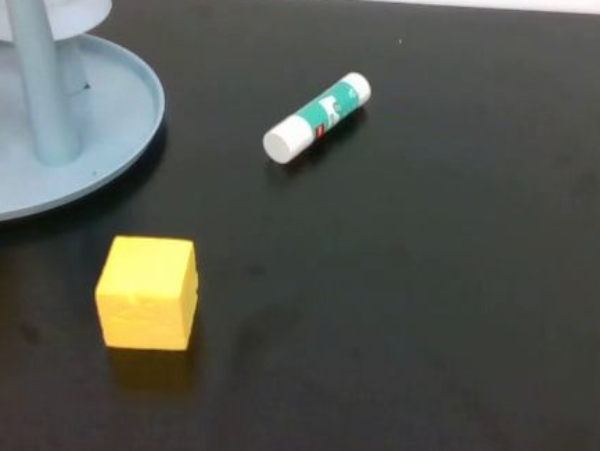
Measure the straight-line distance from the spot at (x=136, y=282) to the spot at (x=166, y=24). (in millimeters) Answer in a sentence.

In the real scene, the spot at (x=136, y=282) and the spot at (x=166, y=24) are separated by 253 millimeters, point to point.

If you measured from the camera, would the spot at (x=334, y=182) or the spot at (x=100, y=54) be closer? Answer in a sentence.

In this photo, of the spot at (x=334, y=182) and the spot at (x=100, y=54), the one closer to the camera is the spot at (x=334, y=182).

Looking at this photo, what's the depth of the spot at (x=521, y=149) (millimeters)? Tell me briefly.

The camera depth at the spot at (x=521, y=149) is 452 millimeters.

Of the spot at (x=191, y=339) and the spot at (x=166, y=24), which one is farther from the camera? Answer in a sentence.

From the camera's viewpoint, the farther of the spot at (x=166, y=24) and the spot at (x=191, y=339) is the spot at (x=166, y=24).

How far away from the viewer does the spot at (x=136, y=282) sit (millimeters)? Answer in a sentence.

The spot at (x=136, y=282) lies at roughly 332 millimeters from the camera.

